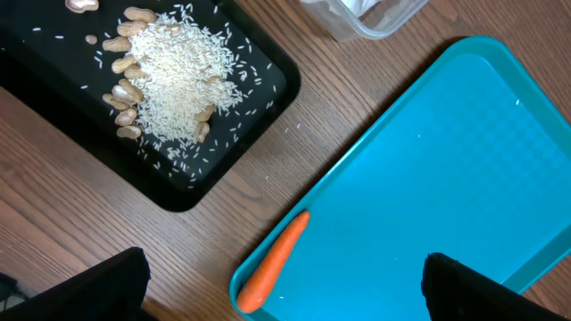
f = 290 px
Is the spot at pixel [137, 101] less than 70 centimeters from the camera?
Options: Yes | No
Yes
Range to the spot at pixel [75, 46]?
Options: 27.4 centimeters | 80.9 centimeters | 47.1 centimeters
27.4 centimeters
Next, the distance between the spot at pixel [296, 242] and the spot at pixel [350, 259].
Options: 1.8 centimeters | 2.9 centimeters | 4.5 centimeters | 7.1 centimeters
7.1 centimeters
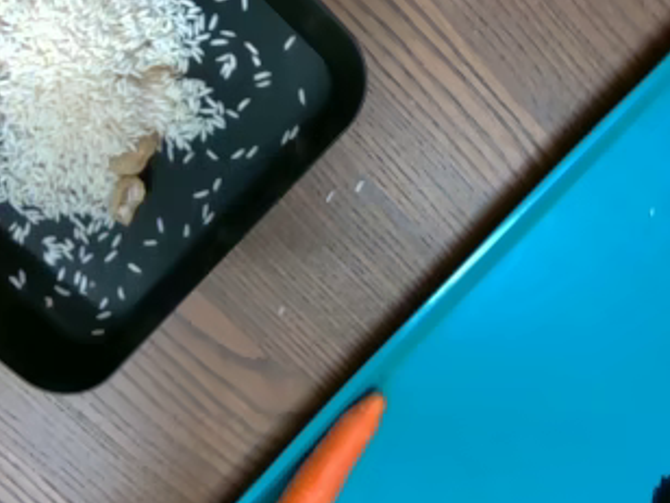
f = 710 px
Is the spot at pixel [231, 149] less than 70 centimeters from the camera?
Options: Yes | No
Yes
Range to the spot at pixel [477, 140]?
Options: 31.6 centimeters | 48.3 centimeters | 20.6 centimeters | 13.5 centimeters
31.6 centimeters
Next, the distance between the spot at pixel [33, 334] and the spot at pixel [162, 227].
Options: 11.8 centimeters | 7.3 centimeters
7.3 centimeters
